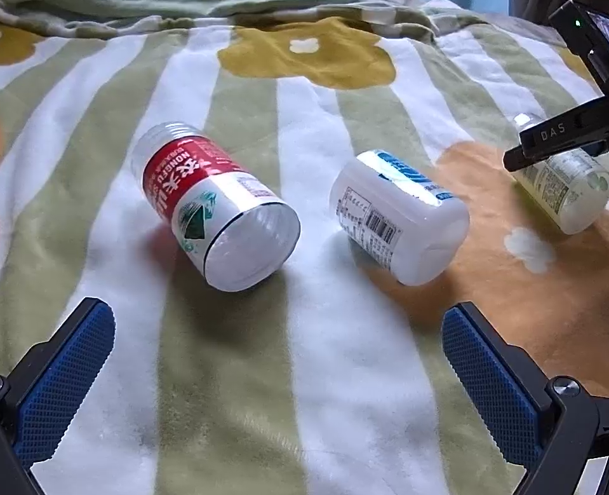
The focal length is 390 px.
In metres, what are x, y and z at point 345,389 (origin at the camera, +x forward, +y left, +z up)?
(0.182, -0.020, -0.070)

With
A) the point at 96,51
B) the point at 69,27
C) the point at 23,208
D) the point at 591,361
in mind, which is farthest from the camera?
the point at 69,27

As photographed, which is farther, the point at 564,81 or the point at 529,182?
the point at 564,81

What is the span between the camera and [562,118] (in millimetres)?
207

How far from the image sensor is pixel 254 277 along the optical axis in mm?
222

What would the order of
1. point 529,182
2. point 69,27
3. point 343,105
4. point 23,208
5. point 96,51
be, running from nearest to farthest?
point 23,208 < point 529,182 < point 343,105 < point 96,51 < point 69,27

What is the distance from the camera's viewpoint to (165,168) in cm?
22.0

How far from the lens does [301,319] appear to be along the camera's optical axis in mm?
213

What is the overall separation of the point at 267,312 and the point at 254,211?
2.29 inches

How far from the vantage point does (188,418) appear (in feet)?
0.558

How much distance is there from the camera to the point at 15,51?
41.5 centimetres

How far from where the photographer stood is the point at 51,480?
0.132 meters

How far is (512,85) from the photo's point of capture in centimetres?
45.1

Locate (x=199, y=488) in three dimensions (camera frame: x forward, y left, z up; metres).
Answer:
(0.143, 0.043, -0.107)

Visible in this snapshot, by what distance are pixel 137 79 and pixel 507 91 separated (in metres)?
0.473

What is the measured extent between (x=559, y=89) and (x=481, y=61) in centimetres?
13.0

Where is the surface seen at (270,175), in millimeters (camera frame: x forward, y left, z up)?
(309, 27, 58)

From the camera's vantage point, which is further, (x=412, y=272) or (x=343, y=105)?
(x=343, y=105)

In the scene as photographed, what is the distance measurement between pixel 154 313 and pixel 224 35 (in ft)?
1.512

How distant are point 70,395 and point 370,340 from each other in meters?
0.155

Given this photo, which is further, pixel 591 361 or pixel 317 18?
pixel 317 18

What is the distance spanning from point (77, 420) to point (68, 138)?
0.274 metres

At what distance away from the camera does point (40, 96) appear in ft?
1.132
